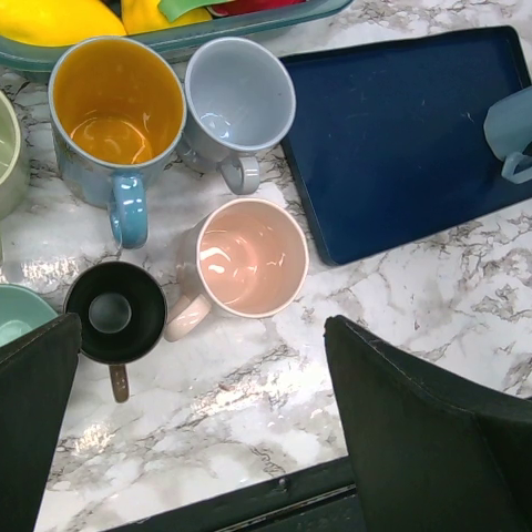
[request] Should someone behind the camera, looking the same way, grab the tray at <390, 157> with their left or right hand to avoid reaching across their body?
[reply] right
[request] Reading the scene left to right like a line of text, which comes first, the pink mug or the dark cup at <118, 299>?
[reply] the dark cup
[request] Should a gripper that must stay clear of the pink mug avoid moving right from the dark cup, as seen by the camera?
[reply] yes
